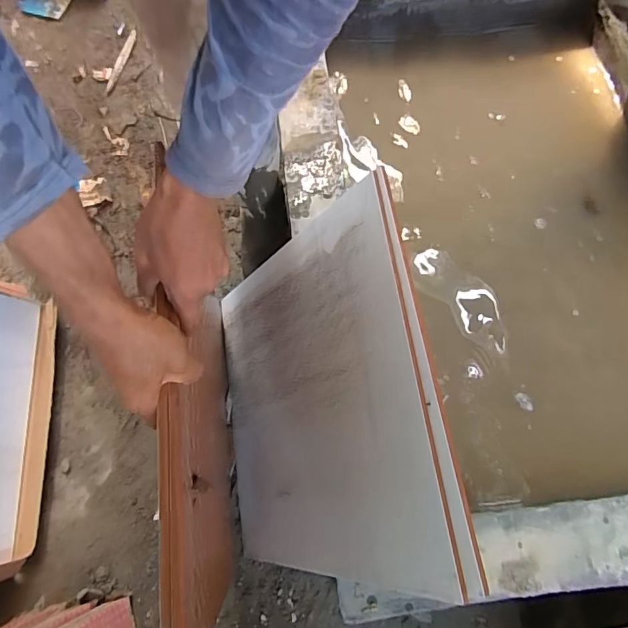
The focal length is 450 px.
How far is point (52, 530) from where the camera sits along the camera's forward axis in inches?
34.21

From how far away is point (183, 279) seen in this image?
0.411 meters

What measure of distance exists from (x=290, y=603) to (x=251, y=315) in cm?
53.9

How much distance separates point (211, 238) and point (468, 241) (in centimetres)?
64.4

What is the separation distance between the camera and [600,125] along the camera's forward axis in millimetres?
1000

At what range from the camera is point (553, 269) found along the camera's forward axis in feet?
2.819

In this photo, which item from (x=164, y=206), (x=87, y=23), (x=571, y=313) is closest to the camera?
(x=164, y=206)

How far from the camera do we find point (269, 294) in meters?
0.809

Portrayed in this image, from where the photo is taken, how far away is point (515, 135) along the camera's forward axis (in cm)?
99.9

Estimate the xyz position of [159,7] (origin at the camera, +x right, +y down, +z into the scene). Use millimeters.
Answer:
(-158, -313, 460)

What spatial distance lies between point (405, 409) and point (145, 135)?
3.182 feet

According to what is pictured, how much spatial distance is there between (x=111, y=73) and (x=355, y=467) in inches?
46.55

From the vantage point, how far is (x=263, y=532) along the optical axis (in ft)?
2.618

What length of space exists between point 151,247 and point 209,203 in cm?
6.6

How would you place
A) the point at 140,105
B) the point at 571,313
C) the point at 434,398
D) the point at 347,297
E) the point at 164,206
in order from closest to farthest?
the point at 164,206 → the point at 434,398 → the point at 347,297 → the point at 571,313 → the point at 140,105

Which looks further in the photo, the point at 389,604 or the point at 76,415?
the point at 76,415

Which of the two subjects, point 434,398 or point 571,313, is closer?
point 434,398

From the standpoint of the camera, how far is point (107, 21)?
124.4cm

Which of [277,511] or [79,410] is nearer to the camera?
[277,511]

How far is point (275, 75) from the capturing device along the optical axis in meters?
0.328

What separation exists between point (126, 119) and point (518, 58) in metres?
0.974

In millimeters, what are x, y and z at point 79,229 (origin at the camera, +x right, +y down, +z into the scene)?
(-175, -63, 336)

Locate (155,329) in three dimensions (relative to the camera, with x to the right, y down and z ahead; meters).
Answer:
(-0.132, 0.013, 0.375)
